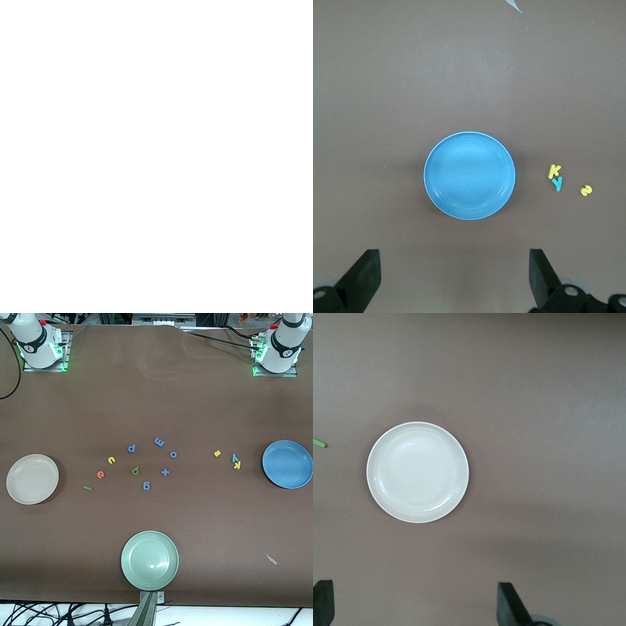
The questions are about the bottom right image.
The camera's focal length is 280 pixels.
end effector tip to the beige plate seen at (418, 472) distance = 40.7 centimeters
